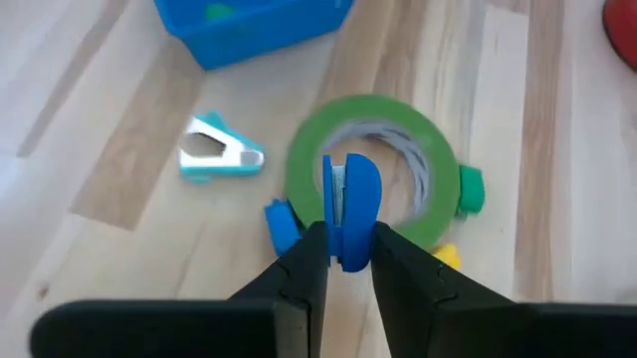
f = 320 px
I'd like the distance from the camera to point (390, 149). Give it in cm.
25.3 centimeters

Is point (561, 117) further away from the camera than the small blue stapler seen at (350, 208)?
Yes

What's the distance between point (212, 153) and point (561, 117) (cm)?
29.1 centimeters

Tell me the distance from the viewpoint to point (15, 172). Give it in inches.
8.6 inches

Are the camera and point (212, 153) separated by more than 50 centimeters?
No

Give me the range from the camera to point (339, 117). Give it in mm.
230 millimeters

